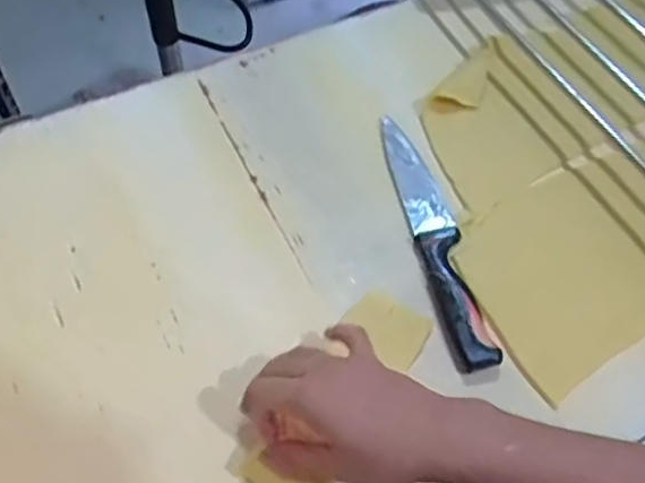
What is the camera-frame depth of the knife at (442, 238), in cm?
60.4
